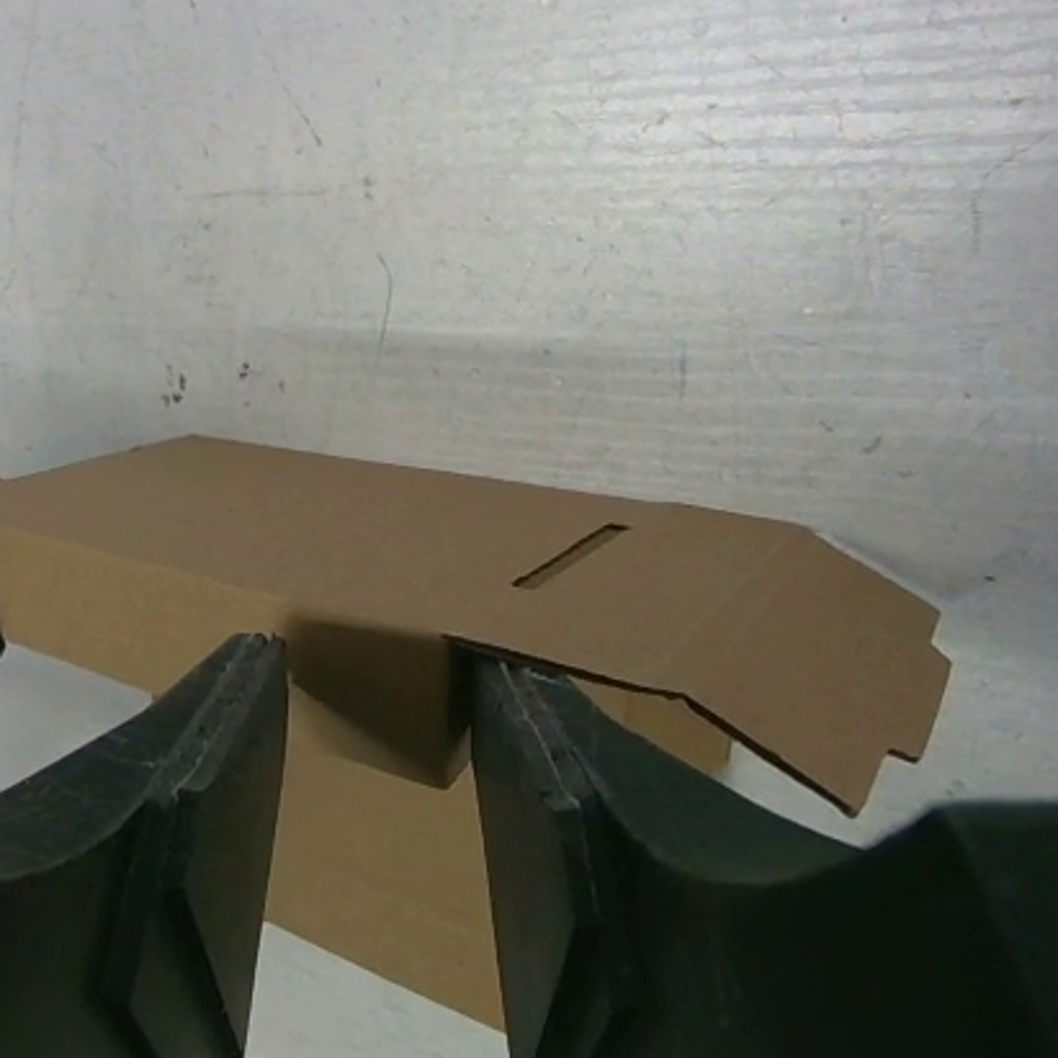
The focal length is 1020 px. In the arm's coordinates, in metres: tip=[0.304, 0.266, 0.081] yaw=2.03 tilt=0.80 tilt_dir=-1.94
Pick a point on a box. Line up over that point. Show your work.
Box: pixel (698, 619)
Going straight down, the gripper lands at: (391, 595)
Gap right in the picture ≈ 0.040 m
Gap up in the picture ≈ -0.002 m
Picture right, in the arm's axes = (cos(yaw), sin(yaw)) = (cos(2.03), sin(2.03)) = (-0.443, 0.896)
Picture up, in the arm's axes = (-sin(yaw), cos(yaw)) = (-0.896, -0.443)
Move = gap right × picture right + gap up × picture up = 0.040 × (-0.443, 0.896) + (-0.002) × (-0.896, -0.443) = (-0.016, 0.037) m
Goal = tip + move = (0.304, 0.266) + (-0.016, 0.037) = (0.288, 0.303) m
Length of the move = √((-0.016)² + 0.037²) = 0.040 m
Lined up before moving (within 0.02 m)? 0.040 ≥ 0.02, so no
